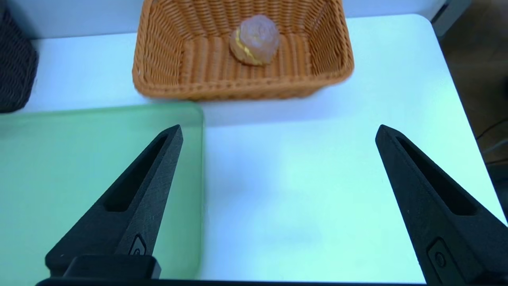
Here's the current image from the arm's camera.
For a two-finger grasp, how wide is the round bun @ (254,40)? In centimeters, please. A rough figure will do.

8 centimeters

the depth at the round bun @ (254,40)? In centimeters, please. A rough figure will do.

39 centimeters

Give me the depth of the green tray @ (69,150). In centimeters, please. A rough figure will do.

40 centimeters

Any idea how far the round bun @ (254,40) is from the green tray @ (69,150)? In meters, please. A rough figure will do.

0.34 meters

